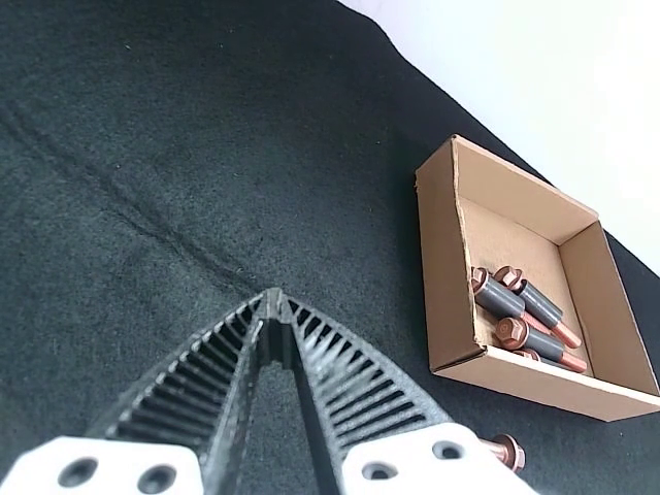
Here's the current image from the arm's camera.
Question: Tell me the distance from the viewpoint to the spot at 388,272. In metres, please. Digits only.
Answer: 0.311

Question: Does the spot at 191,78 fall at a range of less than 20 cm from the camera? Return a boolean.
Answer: False

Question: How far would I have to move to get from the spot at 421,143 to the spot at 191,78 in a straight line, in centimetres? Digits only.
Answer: 20.9

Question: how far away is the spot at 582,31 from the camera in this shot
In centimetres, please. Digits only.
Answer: 43.4

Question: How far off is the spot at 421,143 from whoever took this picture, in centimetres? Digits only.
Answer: 43.0

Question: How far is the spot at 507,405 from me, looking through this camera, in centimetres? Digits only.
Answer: 30.6

